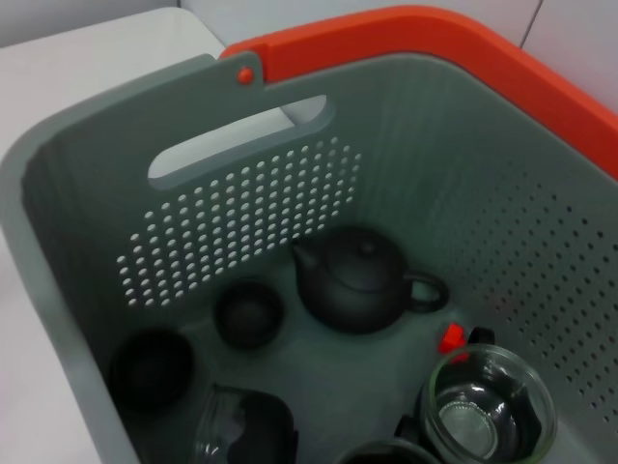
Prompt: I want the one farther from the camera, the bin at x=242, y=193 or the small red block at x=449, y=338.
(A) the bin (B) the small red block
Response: B

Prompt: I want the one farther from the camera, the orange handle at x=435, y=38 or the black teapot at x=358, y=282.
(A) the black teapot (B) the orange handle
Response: A

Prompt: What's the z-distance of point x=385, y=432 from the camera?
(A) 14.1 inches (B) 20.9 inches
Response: A

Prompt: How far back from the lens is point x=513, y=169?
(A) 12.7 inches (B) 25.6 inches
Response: A

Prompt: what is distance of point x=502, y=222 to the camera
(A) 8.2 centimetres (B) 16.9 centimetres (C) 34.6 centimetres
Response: C

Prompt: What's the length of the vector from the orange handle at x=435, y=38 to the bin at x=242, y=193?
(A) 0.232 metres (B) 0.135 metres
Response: B

